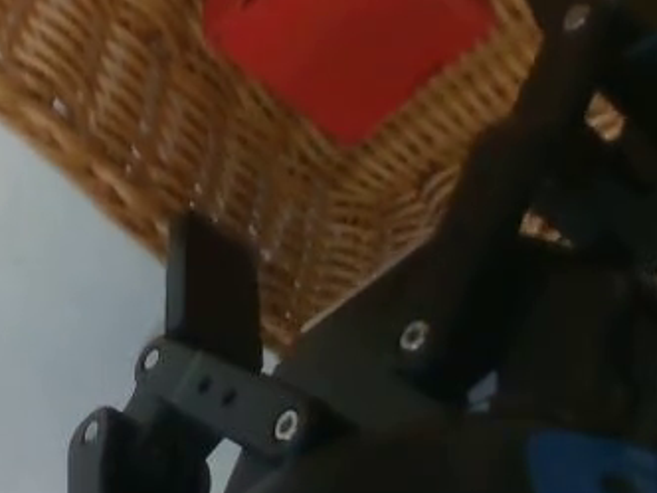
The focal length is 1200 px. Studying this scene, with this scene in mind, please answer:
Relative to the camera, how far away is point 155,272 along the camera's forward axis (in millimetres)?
421

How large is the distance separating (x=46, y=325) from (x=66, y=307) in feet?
0.040

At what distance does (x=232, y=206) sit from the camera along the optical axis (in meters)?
0.348

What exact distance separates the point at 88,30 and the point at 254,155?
0.222ft

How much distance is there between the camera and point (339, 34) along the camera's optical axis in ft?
0.919

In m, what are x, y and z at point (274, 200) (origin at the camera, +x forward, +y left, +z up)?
(0.363, 0.016, 0.014)

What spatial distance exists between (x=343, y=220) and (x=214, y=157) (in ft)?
0.186

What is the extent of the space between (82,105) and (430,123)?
113 millimetres

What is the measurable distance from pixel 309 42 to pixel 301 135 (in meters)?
0.090

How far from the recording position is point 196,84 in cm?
34.3

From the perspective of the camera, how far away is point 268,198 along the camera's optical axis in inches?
14.21

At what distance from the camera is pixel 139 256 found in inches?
16.34

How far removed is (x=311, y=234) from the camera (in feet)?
1.223

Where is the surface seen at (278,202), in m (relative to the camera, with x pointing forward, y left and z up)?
(0.365, 0.015, 0.013)

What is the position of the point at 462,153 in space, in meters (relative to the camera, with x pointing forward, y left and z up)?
(0.379, -0.041, 0.029)

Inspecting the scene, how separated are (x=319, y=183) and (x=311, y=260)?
25 mm

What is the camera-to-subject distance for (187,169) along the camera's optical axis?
335 millimetres

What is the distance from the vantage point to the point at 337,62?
28.5cm
